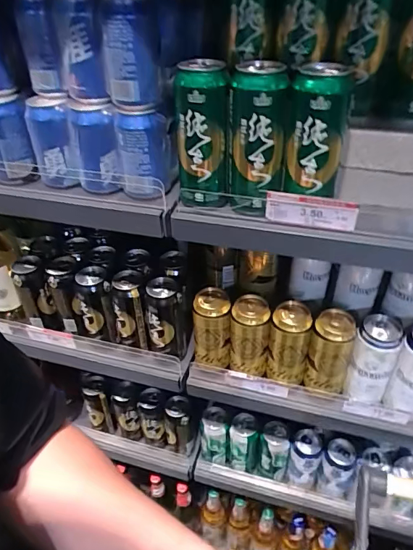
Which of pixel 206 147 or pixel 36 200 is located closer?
pixel 206 147

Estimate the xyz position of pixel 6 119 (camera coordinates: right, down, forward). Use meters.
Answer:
(-0.272, -0.211, 0.560)

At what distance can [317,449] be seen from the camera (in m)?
0.855

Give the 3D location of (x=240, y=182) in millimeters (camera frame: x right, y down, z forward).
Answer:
(42, -111, 498)

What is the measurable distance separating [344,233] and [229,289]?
305mm

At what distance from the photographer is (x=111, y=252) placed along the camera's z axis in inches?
31.46

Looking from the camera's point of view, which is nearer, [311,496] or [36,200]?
[36,200]

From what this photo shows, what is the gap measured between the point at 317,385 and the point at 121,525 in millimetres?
431

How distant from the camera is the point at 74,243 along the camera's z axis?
0.833 meters

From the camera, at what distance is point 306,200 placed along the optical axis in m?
0.476

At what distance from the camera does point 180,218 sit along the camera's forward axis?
54.5cm

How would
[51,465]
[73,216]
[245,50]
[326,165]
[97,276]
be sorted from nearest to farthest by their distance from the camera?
[51,465]
[326,165]
[245,50]
[73,216]
[97,276]

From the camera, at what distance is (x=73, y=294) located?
0.756 m

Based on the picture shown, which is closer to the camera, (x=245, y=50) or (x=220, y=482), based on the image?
(x=245, y=50)

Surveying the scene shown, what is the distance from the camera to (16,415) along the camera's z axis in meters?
0.347

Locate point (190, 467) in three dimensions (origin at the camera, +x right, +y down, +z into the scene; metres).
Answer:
(-0.037, 0.462, 0.988)

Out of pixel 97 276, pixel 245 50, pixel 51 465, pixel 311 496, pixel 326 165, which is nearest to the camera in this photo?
pixel 51 465

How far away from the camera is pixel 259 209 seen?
510 millimetres

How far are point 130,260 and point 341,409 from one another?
1.498ft

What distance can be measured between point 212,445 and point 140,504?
1.954 feet

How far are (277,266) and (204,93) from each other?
317 mm

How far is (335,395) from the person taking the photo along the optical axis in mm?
686

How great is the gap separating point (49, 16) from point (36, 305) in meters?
0.504
